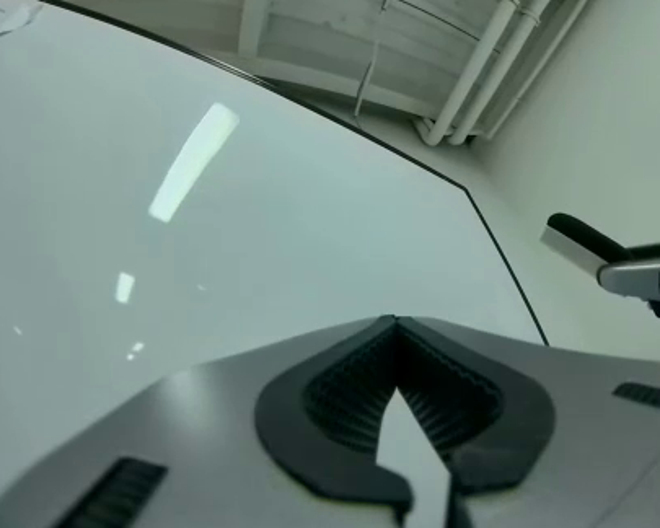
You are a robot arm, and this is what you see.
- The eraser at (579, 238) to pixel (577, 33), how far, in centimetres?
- approx 168.0 centimetres
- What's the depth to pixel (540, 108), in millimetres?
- The camera is 902 millimetres from pixel (540, 108).
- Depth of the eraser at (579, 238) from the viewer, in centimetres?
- 16.3 centimetres, roughly.
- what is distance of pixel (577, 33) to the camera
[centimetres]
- The camera is 51.5 centimetres from pixel (577, 33).
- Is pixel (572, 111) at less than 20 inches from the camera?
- nope
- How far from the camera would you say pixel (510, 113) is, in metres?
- 1.106 metres, roughly.
